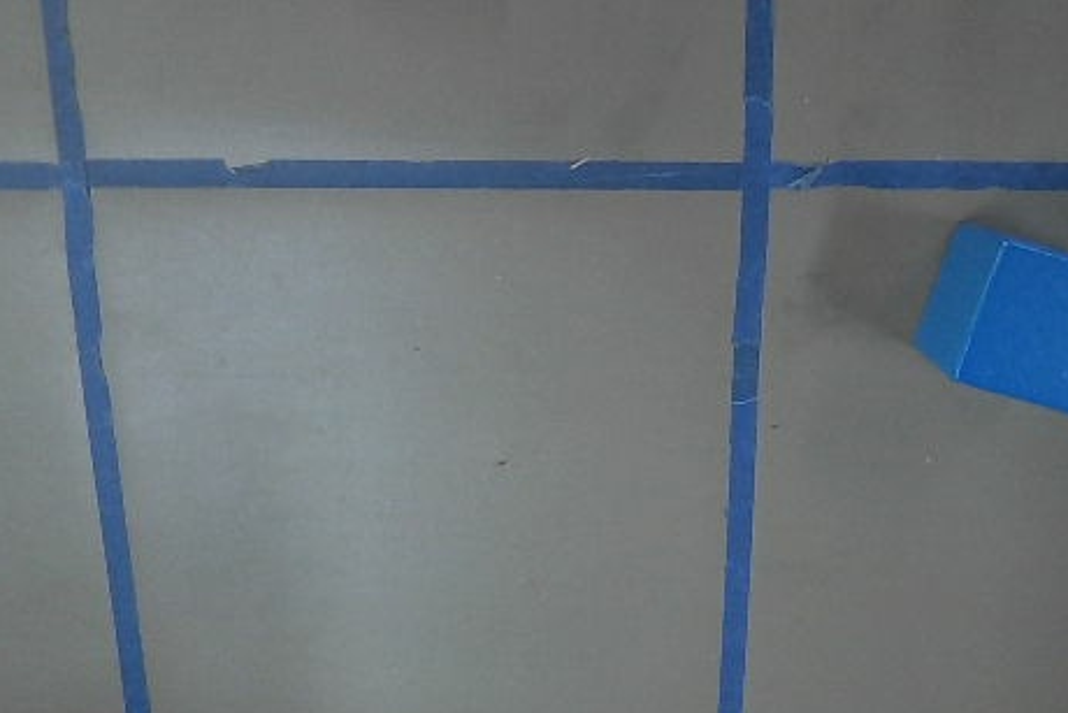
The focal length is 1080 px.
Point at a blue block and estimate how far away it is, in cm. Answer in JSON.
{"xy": [1027, 319], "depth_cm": 34.9}
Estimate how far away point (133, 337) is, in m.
0.40
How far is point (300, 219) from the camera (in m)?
0.39
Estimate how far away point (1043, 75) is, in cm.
37.7
